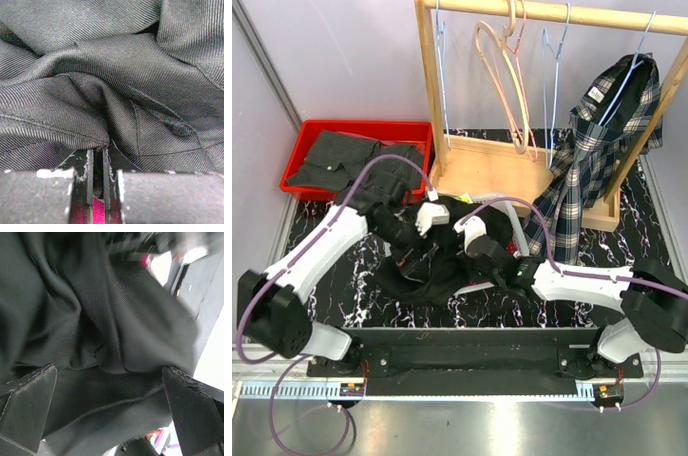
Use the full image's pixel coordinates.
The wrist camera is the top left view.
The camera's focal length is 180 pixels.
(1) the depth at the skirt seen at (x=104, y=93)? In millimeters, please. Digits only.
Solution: 109
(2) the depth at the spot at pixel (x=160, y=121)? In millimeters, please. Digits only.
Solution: 118
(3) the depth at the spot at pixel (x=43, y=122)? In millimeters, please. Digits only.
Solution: 83
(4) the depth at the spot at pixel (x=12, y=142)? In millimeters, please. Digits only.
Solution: 89
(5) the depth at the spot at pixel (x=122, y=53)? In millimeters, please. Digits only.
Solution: 94
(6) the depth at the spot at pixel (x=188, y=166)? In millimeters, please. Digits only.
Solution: 118
